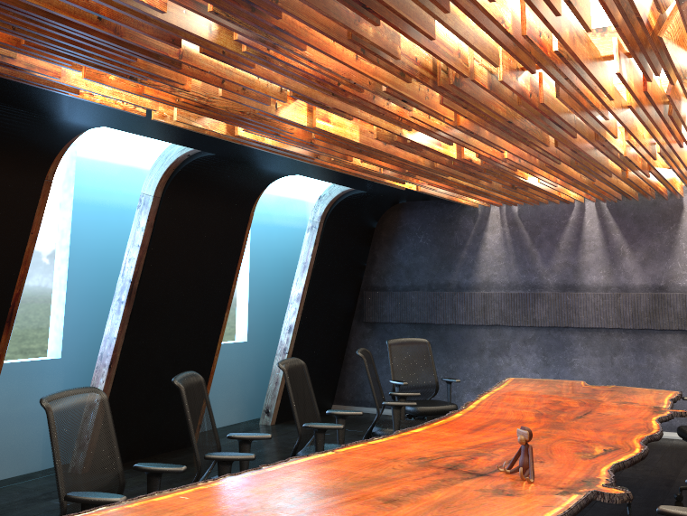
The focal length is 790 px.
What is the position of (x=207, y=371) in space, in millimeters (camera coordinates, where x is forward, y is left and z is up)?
(9389, 1556, -1272)

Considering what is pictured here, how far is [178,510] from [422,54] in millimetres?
2632

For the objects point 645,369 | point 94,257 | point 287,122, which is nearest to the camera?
point 287,122

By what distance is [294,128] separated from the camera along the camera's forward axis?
6.11 m

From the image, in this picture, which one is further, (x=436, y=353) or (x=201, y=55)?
(x=436, y=353)

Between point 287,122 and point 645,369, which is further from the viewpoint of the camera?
point 645,369

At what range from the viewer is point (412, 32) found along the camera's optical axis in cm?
361

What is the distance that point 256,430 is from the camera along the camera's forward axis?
10.6 metres

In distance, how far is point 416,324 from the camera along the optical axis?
1183 cm

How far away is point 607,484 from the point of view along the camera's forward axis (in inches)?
162

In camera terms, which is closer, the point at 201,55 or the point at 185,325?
the point at 201,55

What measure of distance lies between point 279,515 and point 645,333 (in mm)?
7948

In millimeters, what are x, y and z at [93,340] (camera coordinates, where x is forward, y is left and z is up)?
(8799, 2693, -865)

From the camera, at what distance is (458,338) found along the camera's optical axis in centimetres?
1153

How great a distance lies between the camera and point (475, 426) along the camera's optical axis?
581 cm

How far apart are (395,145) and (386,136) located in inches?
7.0

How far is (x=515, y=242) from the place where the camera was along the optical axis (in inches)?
440

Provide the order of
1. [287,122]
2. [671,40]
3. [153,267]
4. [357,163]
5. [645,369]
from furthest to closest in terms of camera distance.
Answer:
1. [645,369]
2. [153,267]
3. [357,163]
4. [287,122]
5. [671,40]

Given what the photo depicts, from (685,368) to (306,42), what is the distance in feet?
26.7

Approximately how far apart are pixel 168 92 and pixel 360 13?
1.81m

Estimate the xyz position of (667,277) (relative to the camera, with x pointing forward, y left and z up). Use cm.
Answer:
(1023, -411, -24)

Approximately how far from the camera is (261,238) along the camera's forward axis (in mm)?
11638

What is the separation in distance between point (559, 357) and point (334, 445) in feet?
17.5
